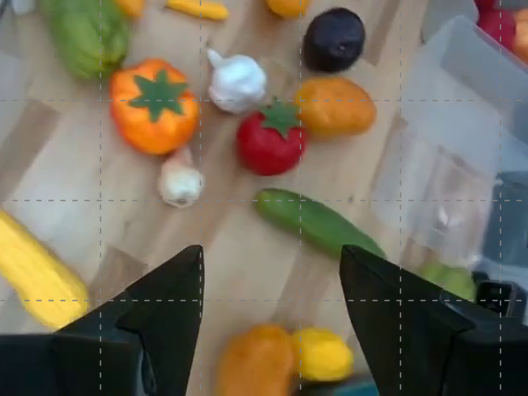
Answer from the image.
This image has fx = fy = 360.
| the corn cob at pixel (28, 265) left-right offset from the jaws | left by 17.1 cm |
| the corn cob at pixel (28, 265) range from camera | 26.8 cm |
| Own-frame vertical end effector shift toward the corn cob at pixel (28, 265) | down |
